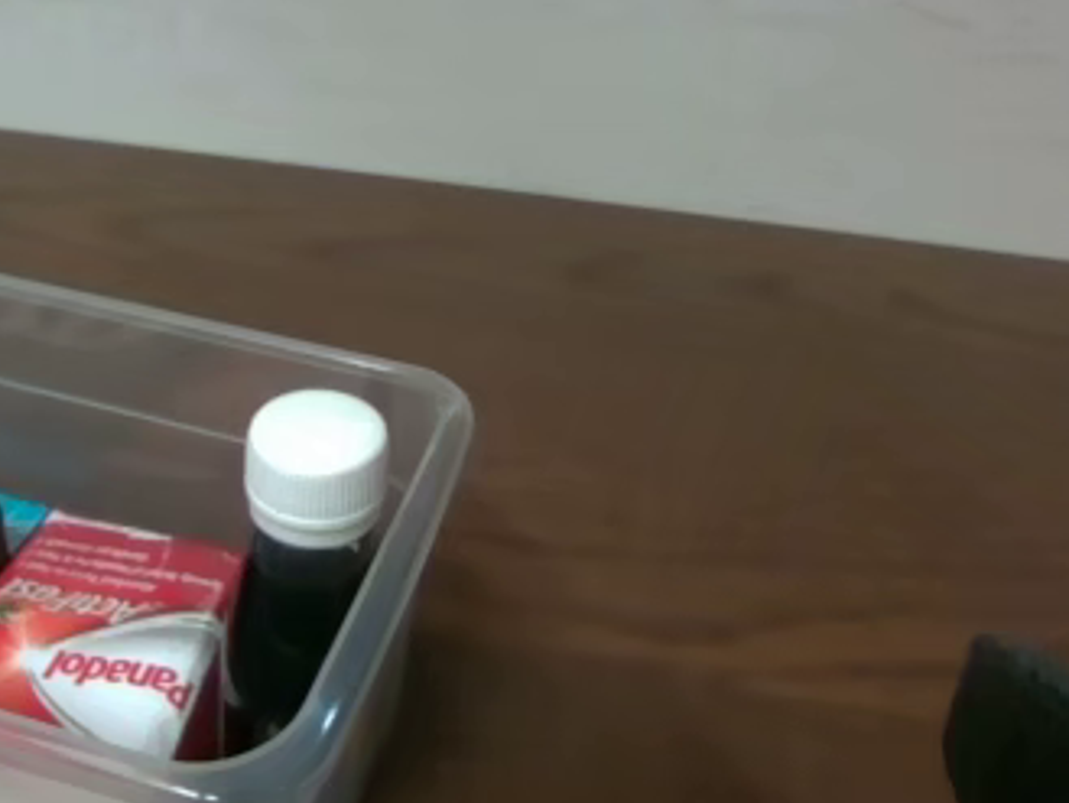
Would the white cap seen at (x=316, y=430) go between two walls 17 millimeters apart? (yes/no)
no
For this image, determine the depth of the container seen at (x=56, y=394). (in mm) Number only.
309
